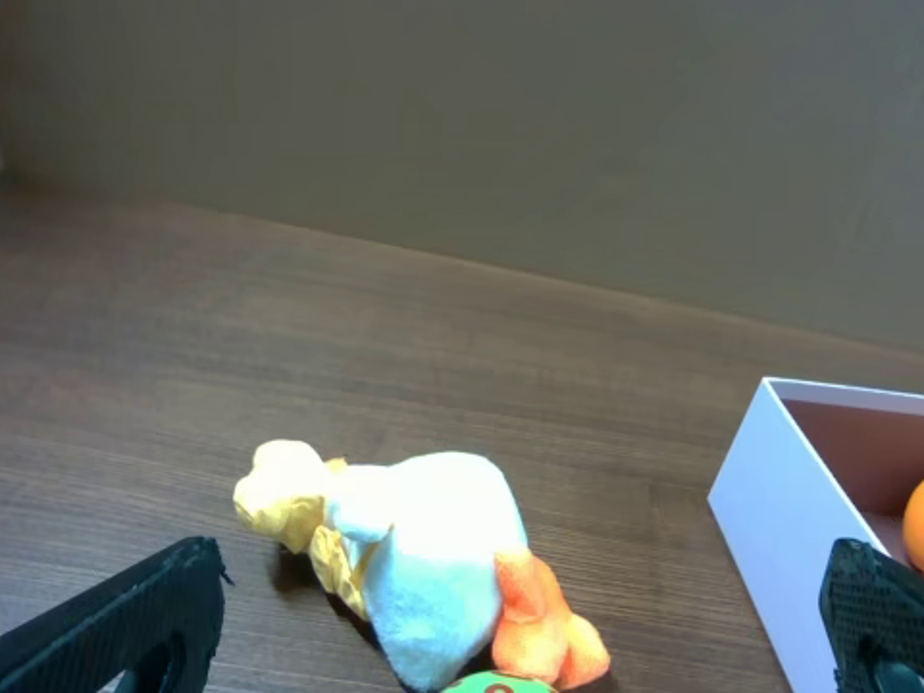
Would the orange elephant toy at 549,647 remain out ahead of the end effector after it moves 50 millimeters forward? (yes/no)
Yes.

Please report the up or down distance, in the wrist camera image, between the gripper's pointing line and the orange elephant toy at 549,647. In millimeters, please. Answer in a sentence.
To line the gripper up with the orange elephant toy at 549,647 in its own frame, it must move 138 millimeters down.

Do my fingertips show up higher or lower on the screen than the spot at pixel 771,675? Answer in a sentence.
The fingertips are higher in the photo.

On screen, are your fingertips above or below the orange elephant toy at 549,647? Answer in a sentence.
In the picture, the fingertips are above the orange elephant toy at 549,647.

